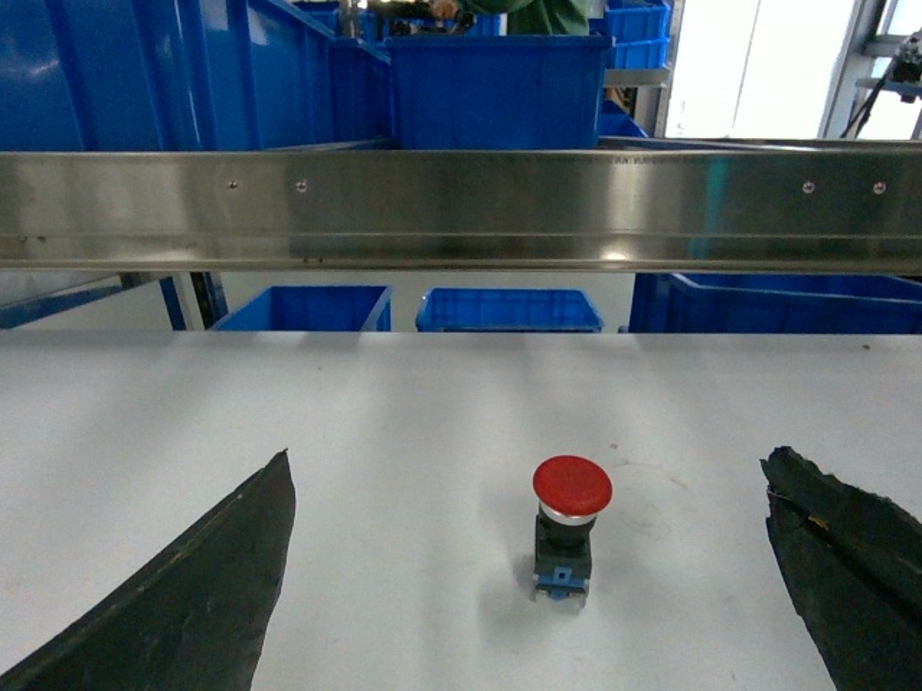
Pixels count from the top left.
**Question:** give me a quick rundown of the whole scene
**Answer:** Two dark gripper fingers reach in from the lower corners over a pale surface, with a small red-topped object with a black body between them. Behind it a wide metal beam runs across the view, with blue bins above and below it.

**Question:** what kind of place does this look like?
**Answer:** It looks like an indoor workspace or storage area with blue plastic bins around.

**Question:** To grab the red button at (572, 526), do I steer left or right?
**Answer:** right

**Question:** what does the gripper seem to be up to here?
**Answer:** It seems to be approaching a small object, probably to pick it up or press it, though the photo alone doesn't confirm which.

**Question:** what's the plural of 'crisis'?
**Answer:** crises

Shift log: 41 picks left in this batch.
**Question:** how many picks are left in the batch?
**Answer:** There are 41 picks left.

